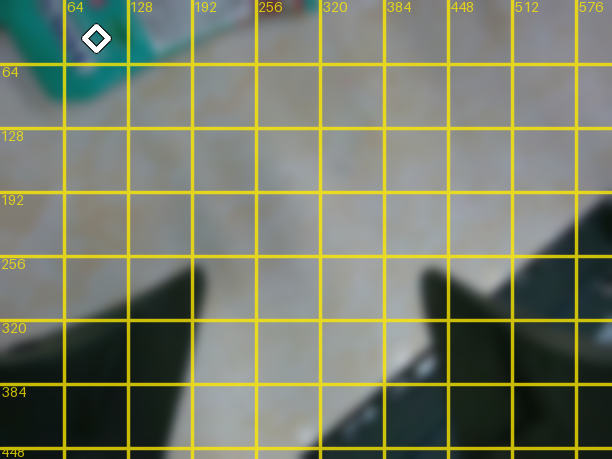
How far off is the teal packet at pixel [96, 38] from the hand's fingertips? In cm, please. 16.6 centimetres.
